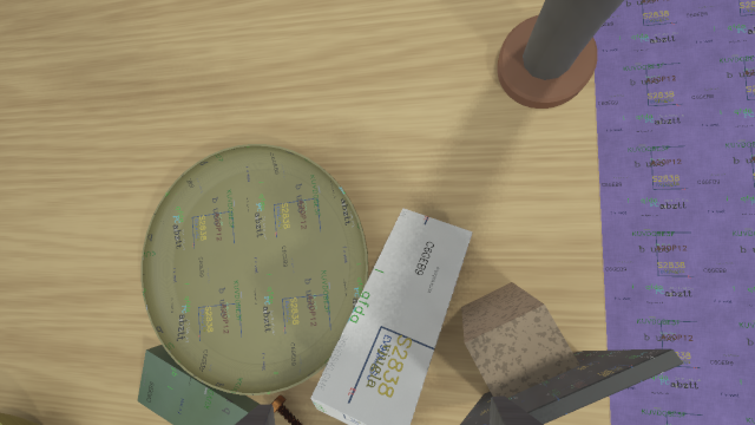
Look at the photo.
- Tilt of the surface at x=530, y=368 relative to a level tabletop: 0 deg
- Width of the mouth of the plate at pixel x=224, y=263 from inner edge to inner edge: 10.3 inches
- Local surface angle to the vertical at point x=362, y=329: 55 deg
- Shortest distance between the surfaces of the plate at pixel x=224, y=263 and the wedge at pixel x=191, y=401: 0.2 inches
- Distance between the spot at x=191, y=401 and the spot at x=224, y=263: 6.1 inches
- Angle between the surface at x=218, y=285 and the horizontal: 0 deg
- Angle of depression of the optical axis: 77 deg
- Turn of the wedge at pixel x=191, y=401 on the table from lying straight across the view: 24 deg
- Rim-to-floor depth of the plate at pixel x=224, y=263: 0.8 inches
